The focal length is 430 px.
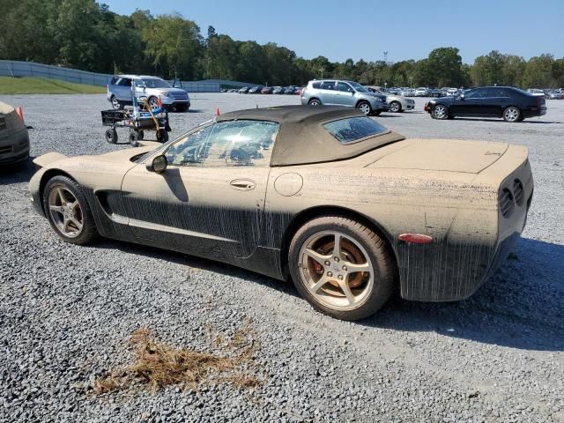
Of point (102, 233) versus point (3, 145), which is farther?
point (3, 145)

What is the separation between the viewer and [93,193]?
153 inches

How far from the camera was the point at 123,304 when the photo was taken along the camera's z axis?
3137 mm

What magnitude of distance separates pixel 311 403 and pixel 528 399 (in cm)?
108

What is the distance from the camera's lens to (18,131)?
687 centimetres

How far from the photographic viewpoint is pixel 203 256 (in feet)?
11.4

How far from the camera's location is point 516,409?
82.0 inches

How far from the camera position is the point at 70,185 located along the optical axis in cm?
403

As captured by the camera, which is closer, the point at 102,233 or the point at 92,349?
the point at 92,349

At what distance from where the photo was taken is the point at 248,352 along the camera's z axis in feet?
8.41

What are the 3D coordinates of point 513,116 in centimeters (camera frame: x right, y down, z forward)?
(911, -373, 1689)

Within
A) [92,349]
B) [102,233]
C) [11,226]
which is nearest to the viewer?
[92,349]

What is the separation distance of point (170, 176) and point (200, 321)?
122cm

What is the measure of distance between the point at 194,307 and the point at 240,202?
831mm

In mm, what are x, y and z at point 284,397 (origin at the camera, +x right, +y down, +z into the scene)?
(11, 954, 2205)

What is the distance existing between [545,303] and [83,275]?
140 inches

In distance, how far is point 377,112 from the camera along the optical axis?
1936 cm

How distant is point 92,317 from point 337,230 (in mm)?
1782

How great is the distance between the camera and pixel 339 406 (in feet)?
7.01

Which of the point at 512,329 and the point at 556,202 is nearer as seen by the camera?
the point at 512,329

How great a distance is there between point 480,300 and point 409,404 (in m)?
1.26

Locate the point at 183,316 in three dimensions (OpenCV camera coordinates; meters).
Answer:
(-0.68, 0.73, 2.97)

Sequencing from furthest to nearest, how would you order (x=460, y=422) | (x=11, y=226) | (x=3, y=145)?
1. (x=3, y=145)
2. (x=11, y=226)
3. (x=460, y=422)
